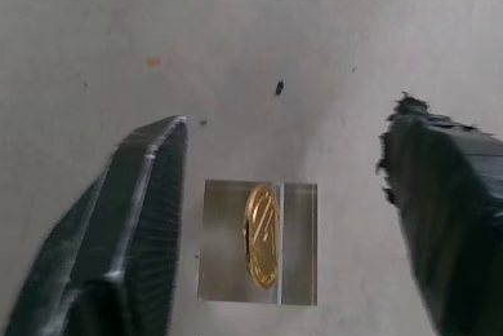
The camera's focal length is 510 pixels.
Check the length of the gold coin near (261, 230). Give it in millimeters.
23

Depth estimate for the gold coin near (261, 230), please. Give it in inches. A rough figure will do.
5

